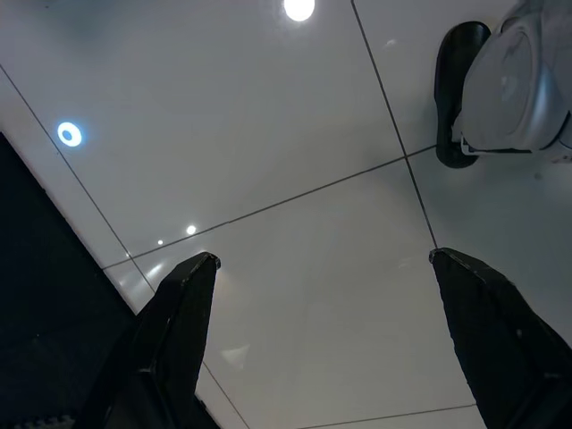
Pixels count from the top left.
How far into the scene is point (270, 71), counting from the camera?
541 mm
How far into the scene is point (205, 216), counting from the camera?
649 mm
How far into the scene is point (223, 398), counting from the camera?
815 mm
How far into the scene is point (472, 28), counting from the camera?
454 mm
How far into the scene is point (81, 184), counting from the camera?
657 mm
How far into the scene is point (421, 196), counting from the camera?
578 mm
